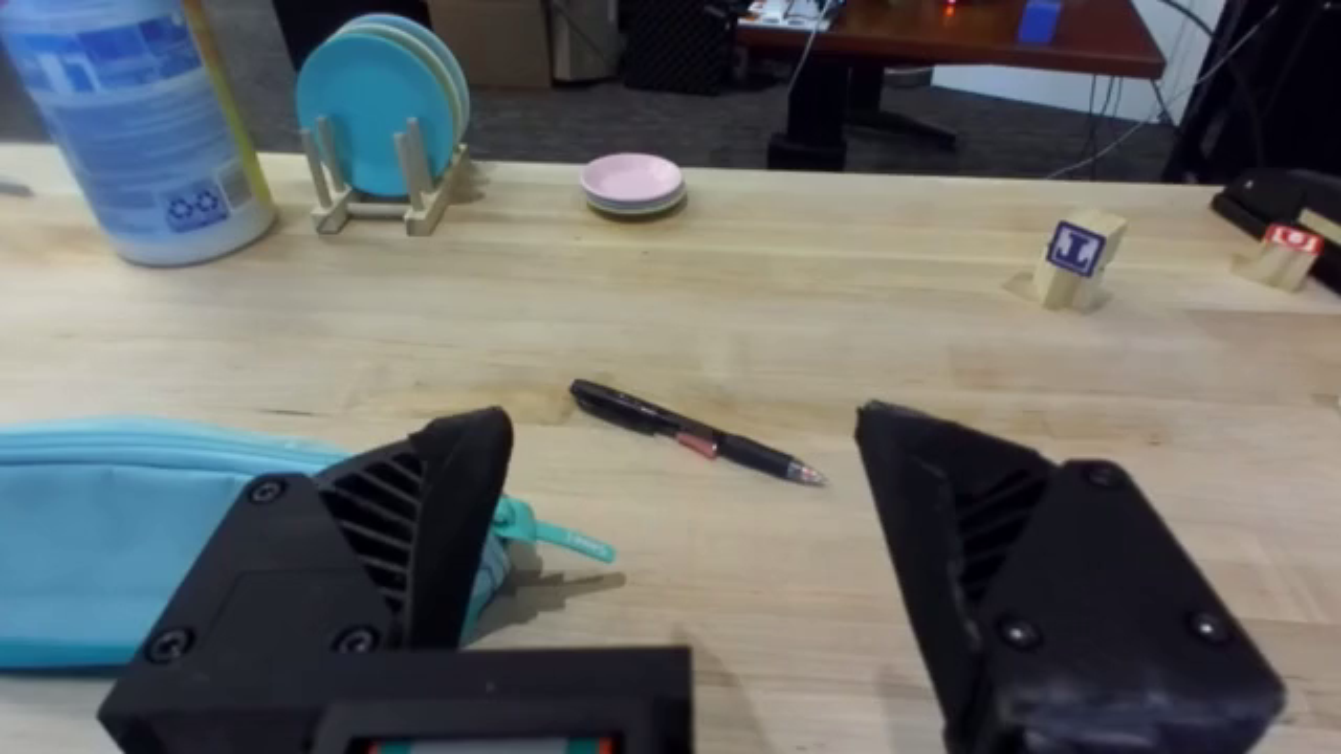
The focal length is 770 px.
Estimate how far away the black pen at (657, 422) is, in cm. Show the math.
Real size ≈ 14.3 cm
Edges: (568, 389), (821, 483)
Size in pixels = √((821 − 568)² + (483 − 389)²) = 270 px
Depth = focal length × real size / size in pixels = 770 × 14.3 / 270 = 40.8 cm
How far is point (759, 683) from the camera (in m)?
0.30
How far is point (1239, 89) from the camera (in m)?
1.94
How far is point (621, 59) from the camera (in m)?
3.21
